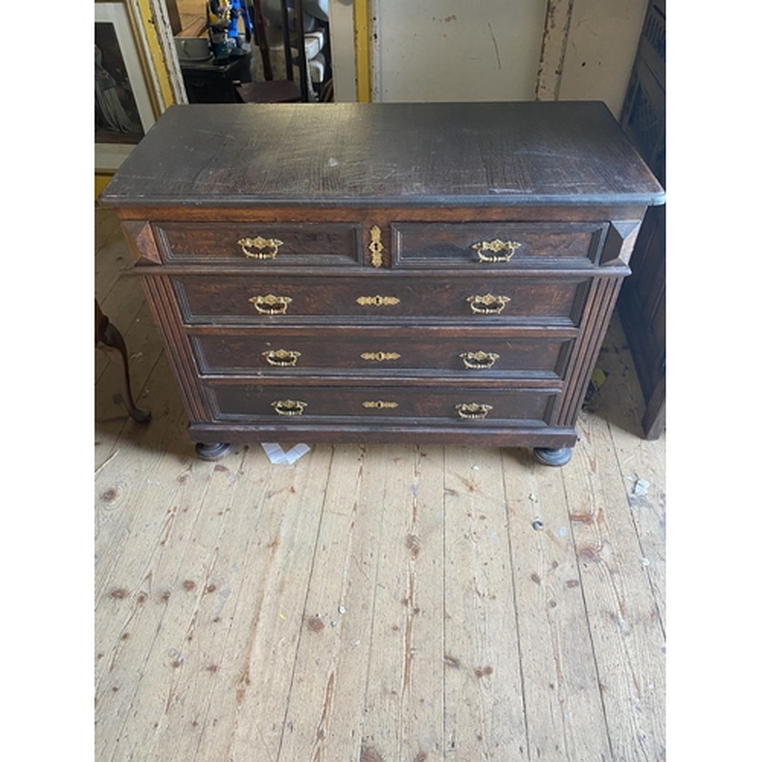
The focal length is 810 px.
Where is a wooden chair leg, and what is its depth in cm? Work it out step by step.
Position in the image: (118, 354)
Edge pixels: (96, 304), (142, 422)
Apparent span = sqrt((142 - 96)^2 + (422 - 304)^2) = 127 px
True span ≈ 34.3 cm
Distance = focal length * true span / apparent span = 810 * 34.3 / 127 = 218.8 cm
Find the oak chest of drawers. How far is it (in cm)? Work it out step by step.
Position in the image: (384, 267)
Edge pixels: (137, 267), (627, 267)
Apparent span = 627 - 137 = 490 px
True span ≈ 109.5 cm
Distance = focal length * true span / apparent span = 810 * 109.5 / 490 = 181.0 cm
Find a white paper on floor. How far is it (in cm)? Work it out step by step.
Position in the image: (282, 454)
Edge pixels: (262, 448), (308, 451)
Apparent span = sqrt((308 - 262)^2 + (451 - 448)^2) = 46 px
True span ≈ 12.6 cm
Distance = focal length * true span / apparent span = 810 * 12.6 / 46 = 221.9 cm
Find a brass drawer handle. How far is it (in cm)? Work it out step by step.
Position in the image: (259, 246)
Edge pixels: (238, 244), (282, 244)
Apparent span = 282 - 238 = 44 px
True span ≈ 9.5 cm
Distance = focal length * true span / apparent span = 810 * 9.5 / 44 = 174.9 cm
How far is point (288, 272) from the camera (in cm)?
176.8
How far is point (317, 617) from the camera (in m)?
1.869
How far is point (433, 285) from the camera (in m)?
1.796
